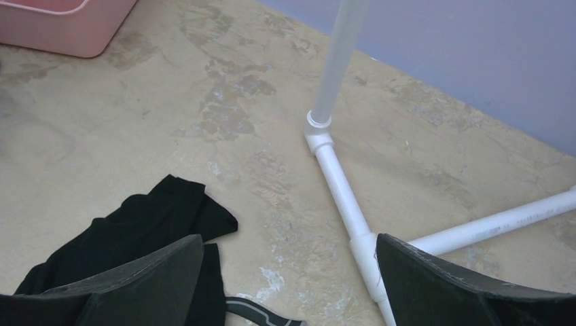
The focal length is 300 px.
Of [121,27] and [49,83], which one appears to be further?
[121,27]

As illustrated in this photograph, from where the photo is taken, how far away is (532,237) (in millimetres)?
390

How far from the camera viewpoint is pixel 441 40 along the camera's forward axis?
46.7 cm

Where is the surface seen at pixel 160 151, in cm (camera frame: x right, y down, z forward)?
(-17.9, -2.1, 39.6)

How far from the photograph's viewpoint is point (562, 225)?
404 millimetres

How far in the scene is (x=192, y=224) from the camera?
12.98 inches

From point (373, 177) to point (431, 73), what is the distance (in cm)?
24.1

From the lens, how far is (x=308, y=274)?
33.7 cm

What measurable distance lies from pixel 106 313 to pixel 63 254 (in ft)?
0.996

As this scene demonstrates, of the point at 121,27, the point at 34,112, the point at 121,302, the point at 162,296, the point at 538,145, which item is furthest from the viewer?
the point at 121,27

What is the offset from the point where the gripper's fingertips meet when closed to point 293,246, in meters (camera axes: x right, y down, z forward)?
(0.003, 0.059, 0.205)

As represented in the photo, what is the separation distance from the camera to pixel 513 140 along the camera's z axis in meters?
0.475

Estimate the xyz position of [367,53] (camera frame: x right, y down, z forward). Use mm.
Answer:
(137, -209, 544)

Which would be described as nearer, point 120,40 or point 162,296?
point 162,296

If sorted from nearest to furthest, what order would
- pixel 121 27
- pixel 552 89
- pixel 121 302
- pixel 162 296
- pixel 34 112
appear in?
pixel 121 302
pixel 162 296
pixel 34 112
pixel 552 89
pixel 121 27

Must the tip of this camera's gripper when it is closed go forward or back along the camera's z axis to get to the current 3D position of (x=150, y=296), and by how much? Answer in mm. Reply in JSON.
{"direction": "back", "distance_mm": 55}

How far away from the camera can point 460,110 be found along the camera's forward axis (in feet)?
1.629

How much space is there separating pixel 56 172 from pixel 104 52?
222mm

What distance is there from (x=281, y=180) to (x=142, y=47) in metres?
0.337

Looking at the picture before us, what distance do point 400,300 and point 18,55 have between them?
0.621 metres

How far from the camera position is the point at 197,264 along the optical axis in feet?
0.446

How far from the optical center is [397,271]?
11.6 cm

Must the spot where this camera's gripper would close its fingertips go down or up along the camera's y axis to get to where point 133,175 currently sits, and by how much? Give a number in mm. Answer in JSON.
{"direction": "up", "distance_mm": 25}

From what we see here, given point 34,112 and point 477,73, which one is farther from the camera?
point 477,73

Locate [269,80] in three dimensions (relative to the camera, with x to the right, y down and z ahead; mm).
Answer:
(-39, -141, 483)

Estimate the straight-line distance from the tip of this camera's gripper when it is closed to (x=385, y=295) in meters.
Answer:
0.213

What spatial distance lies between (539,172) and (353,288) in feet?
1.164
